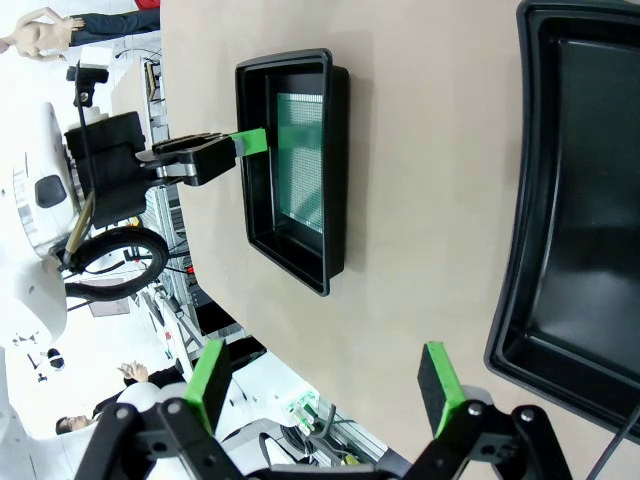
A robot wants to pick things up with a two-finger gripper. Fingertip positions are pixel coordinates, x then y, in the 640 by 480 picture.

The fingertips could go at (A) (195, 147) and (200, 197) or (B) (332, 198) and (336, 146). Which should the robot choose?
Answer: A

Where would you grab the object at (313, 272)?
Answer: [[205, 137], [216, 210]]

